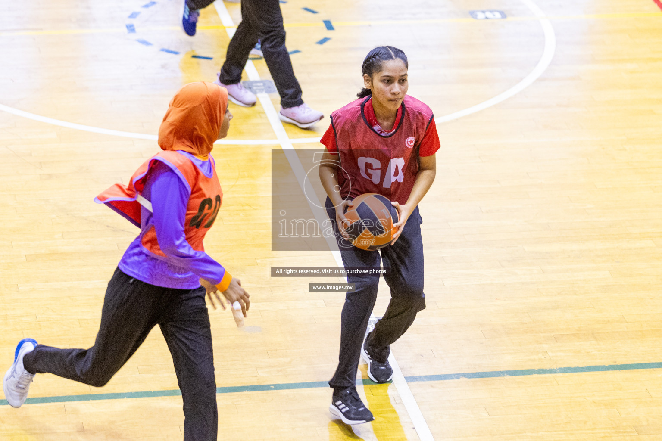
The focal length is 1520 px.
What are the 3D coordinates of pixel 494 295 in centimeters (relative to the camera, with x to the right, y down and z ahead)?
(104, 47, 962)

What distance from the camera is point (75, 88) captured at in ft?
44.5

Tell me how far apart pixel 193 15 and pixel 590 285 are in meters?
6.53

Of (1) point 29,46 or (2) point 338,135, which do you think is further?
(1) point 29,46

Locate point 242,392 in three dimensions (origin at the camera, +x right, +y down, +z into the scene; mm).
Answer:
(-469, 913, 8039)

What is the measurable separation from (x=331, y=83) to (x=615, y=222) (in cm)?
404

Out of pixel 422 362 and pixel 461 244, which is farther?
pixel 461 244

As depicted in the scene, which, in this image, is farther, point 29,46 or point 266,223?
point 29,46

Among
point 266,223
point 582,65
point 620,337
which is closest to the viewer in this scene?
point 620,337

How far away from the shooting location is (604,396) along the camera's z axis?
26.9ft

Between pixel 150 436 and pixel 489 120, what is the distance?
21.7 ft

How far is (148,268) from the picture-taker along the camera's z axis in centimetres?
641

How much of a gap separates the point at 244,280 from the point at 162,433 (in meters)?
2.28

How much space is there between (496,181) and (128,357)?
18.1 feet

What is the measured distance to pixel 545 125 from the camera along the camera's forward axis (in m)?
13.2

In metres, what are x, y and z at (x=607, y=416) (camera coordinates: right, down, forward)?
(1.45, 1.03, 7.95)

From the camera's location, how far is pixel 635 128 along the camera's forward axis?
13.3 metres

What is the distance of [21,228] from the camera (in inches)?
400

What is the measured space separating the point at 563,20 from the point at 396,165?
397 inches

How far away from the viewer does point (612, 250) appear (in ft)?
34.4

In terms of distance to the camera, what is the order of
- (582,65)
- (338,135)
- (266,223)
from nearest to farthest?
(338,135) → (266,223) → (582,65)

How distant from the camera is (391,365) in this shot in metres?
8.54

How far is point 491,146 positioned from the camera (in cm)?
1265
